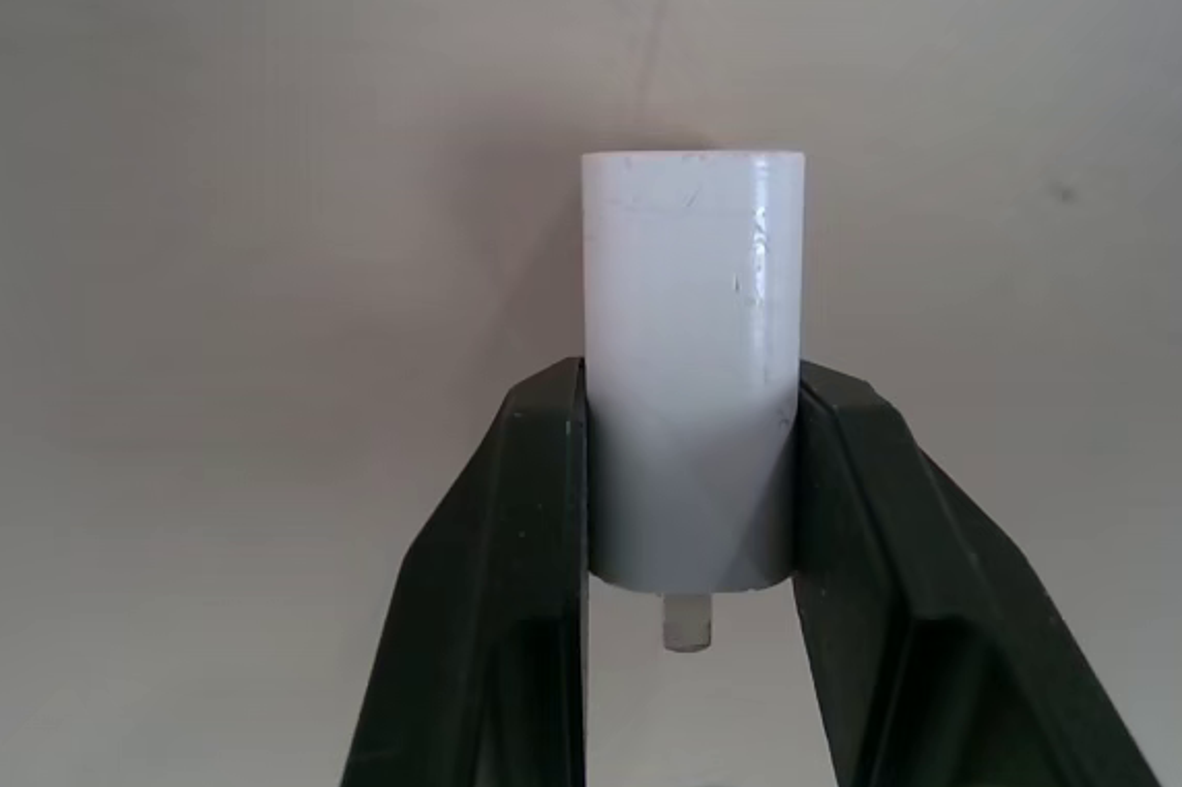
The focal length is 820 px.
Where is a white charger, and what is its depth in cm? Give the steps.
Pixel: (691, 370)
Edges: (587, 401), (796, 401)
Size in the image = 796 - 587 = 209 px
Actual size ≈ 2.2 cm
Depth = focal length · actual size / size in the image = 820 · 2.2 / 209 = 8.6 cm
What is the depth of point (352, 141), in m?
0.10
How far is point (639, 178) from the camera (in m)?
0.09
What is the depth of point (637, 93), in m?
0.10
